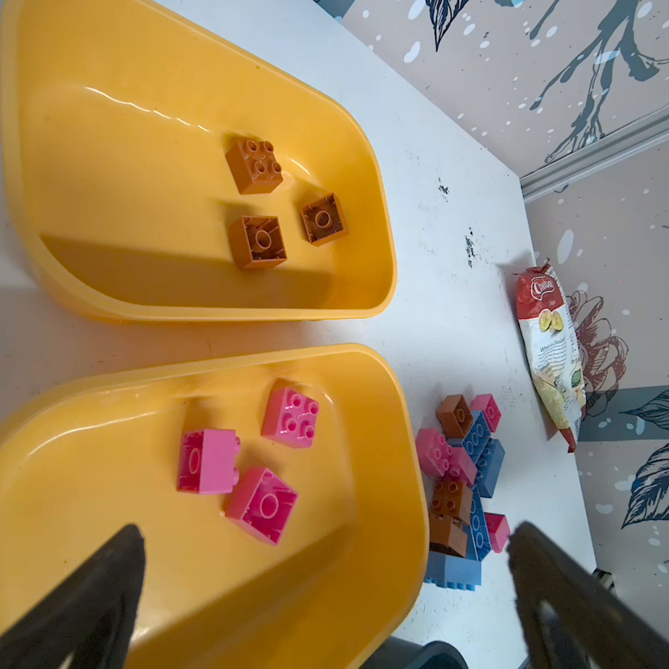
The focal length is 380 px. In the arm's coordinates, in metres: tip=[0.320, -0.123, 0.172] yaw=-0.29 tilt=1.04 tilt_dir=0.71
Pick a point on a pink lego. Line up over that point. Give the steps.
Pink lego: at (211, 447)
Spot straight below the gripper: (133, 504)
Offset right in the picture ≈ 0.026 m
Offset up in the picture ≈ 0.027 m
Picture right, in the arm's axes = (cos(yaw), sin(yaw)) = (cos(-0.29), sin(-0.29)) = (0.958, -0.286)
Picture up, in the arm's axes = (-sin(yaw), cos(yaw)) = (0.286, 0.958)
Move = offset right × picture right + offset up × picture up = 0.026 × (0.958, -0.286) + 0.027 × (0.286, 0.958) = (0.033, 0.018) m
Target = tip + move = (0.320, -0.123) + (0.033, 0.018) = (0.353, -0.105) m
Length of the move = √(0.033² + 0.018²) = 0.038 m
Lined up already (within 0.02 m)? 0.038 ≥ 0.02, so no
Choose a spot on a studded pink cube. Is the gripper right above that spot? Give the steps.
Studded pink cube: at (292, 412)
Spot straight below the gripper: (133, 504)
Offset right in the picture ≈ 0.089 m
Offset up in the picture ≈ 0.052 m
Picture right, in the arm's axes = (cos(yaw), sin(yaw)) = (cos(-0.29), sin(-0.29)) = (0.958, -0.286)
Picture up, in the arm's axes = (-sin(yaw), cos(yaw)) = (0.286, 0.958)
Move = offset right × picture right + offset up × picture up = 0.089 × (0.958, -0.286) + 0.052 × (0.286, 0.958) = (0.100, 0.024) m
Target = tip + move = (0.320, -0.123) + (0.100, 0.024) = (0.420, -0.099) m
Length of the move = √(0.100² + 0.024²) = 0.103 m
Lined up (within 0.02 m)? 0.103 ≥ 0.02, so no
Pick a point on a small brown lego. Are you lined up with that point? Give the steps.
Small brown lego: at (251, 159)
Spot straight below the gripper: (133, 504)
Offset right in the picture ≈ 0.041 m
Offset up in the picture ≈ 0.222 m
Picture right, in the arm's axes = (cos(yaw), sin(yaw)) = (cos(-0.29), sin(-0.29)) = (0.958, -0.286)
Picture up, in the arm's axes = (-sin(yaw), cos(yaw)) = (0.286, 0.958)
Move = offset right × picture right + offset up × picture up = 0.041 × (0.958, -0.286) + 0.222 × (0.286, 0.958) = (0.103, 0.201) m
Target = tip + move = (0.320, -0.123) + (0.103, 0.201) = (0.423, 0.078) m
Length of the move = √(0.103² + 0.201²) = 0.226 m
Lined up (within 0.02 m)? 0.226 ≥ 0.02, so no
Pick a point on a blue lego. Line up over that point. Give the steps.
Blue lego: at (489, 463)
Spot straight below the gripper: (133, 504)
Offset right in the picture ≈ 0.355 m
Offset up in the picture ≈ 0.021 m
Picture right, in the arm's axes = (cos(yaw), sin(yaw)) = (cos(-0.29), sin(-0.29)) = (0.958, -0.286)
Picture up, in the arm's axes = (-sin(yaw), cos(yaw)) = (0.286, 0.958)
Move = offset right × picture right + offset up × picture up = 0.355 × (0.958, -0.286) + 0.021 × (0.286, 0.958) = (0.346, -0.081) m
Target = tip + move = (0.320, -0.123) + (0.346, -0.081) = (0.666, -0.204) m
Length of the move = √(0.346² + (-0.081)²) = 0.355 m
Lined up already (within 0.02 m)? 0.355 ≥ 0.02, so no
